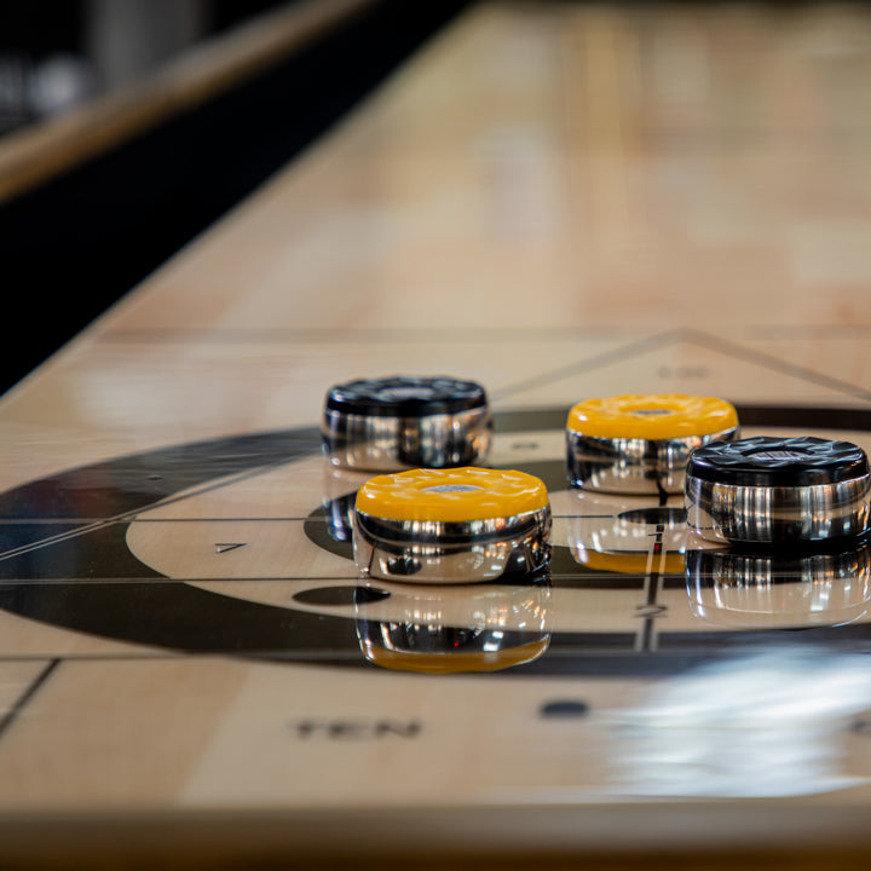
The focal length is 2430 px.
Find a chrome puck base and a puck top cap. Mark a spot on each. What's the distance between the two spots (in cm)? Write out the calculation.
Chrome puck base: at (451, 547), depth ≈ 71.9 cm
Puck top cap: at (451, 495), depth ≈ 74.1 cm
Difference in the image plane ≈ 1.5 cm
Depth difference = 74.1 - 71.9 = 2.2 cm
Distance = sqrt(difference in the image plane^2 + depth difference^2) = sqrt(1.5^2 + 2.2^2) = 2.7 cm
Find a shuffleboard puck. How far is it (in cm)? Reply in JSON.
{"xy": [451, 525], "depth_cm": 72.2}
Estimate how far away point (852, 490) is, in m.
0.75
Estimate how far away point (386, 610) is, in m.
0.70
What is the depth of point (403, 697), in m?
0.64
